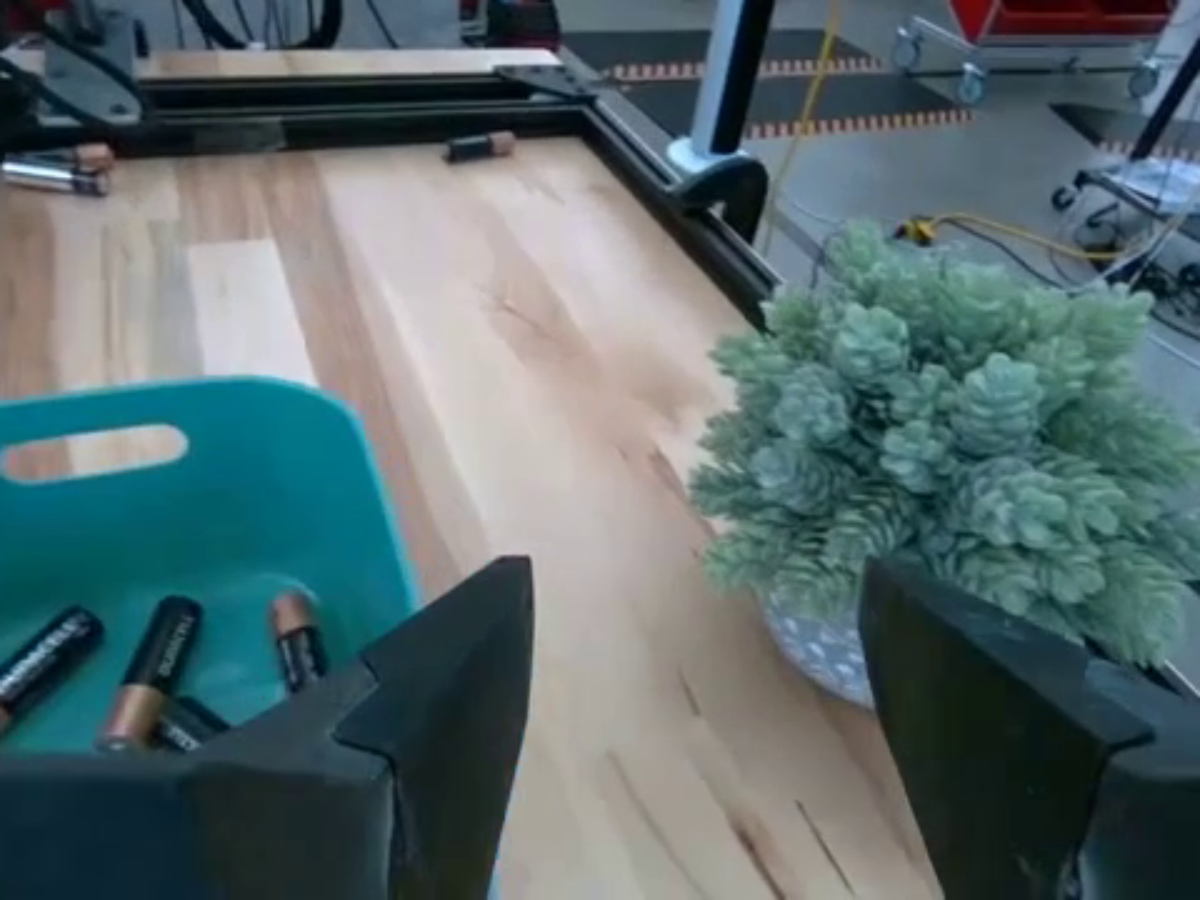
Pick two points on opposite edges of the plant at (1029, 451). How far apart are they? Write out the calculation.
Real span ~ 12.0 cm
Edges: (737, 404), (1196, 479)
Span in the image = sqrt((1196 - 737)**2 + (479 - 404)**2) = 465 px
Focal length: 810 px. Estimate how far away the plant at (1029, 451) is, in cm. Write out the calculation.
Depth = focal length * real span / span in the image = 810 * 12.0 / 465 = 20.9 cm
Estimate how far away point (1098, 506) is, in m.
0.19
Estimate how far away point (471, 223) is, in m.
0.48
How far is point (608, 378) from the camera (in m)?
0.39
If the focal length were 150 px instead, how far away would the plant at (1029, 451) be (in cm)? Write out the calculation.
Depth = focal length * real span / span in the image = 150 * 12.0 / 465 = 3.9 cm
